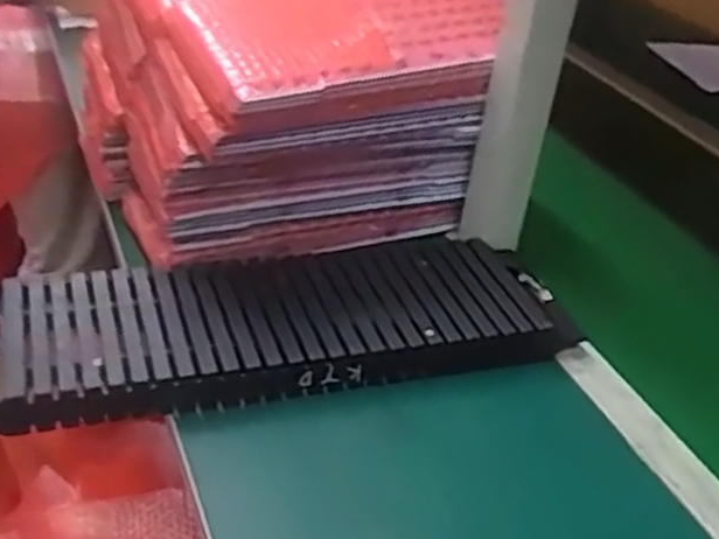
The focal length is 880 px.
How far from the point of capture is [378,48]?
0.717 meters

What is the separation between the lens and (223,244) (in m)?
0.749

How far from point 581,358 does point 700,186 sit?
710 millimetres

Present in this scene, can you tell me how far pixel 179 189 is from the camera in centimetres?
71.6

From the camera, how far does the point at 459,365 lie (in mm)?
666

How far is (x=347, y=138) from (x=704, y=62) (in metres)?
0.919

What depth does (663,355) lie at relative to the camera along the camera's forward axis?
107.4 cm

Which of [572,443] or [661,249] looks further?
[661,249]

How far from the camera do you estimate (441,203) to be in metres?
0.835

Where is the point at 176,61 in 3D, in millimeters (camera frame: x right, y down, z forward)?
(-146, -166, 703)

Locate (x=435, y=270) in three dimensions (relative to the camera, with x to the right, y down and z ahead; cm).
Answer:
(6.5, 0.0, 75.2)

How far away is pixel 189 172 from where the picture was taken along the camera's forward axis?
702mm

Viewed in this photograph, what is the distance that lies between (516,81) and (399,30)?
10.7 cm

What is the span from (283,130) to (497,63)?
192 millimetres

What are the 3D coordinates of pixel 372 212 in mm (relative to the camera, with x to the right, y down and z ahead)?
(12, -52, 813)

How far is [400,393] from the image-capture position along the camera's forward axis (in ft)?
2.107

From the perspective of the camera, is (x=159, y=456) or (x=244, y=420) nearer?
(x=244, y=420)

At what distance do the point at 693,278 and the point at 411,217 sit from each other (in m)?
0.409

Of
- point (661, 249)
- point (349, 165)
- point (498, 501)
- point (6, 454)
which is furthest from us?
point (6, 454)

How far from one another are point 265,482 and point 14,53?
49.30 inches

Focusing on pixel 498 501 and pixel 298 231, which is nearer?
pixel 498 501

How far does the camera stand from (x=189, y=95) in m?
0.681

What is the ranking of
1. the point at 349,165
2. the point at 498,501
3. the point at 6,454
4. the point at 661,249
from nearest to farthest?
the point at 498,501 → the point at 349,165 → the point at 661,249 → the point at 6,454
